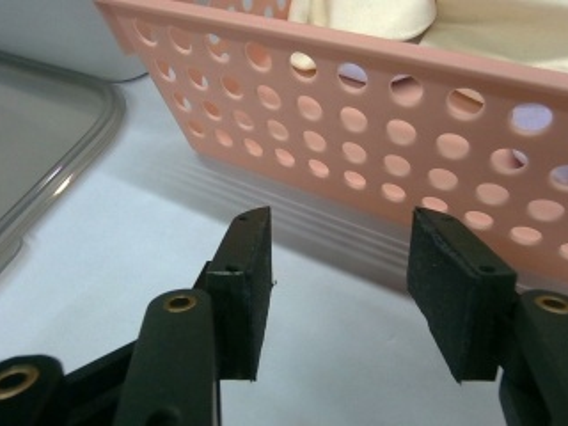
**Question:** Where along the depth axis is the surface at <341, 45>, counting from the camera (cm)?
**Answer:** Looks like 9.4 cm.

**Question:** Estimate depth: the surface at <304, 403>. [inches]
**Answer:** Depth: 4.9 in.

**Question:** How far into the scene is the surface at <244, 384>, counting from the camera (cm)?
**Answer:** The camera is 13.0 cm from the surface at <244, 384>.

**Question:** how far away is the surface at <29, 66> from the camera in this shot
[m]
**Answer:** Somewhere near 0.253 m.

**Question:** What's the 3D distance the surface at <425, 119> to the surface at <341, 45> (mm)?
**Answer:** Best guess: 30 mm.

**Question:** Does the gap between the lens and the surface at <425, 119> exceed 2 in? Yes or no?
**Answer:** Yes

